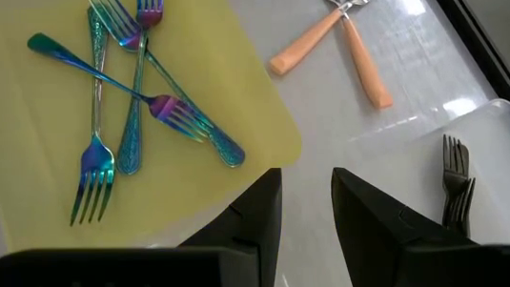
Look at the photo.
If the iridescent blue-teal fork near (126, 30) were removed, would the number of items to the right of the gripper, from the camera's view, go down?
no
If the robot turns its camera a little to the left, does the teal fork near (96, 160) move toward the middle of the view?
yes
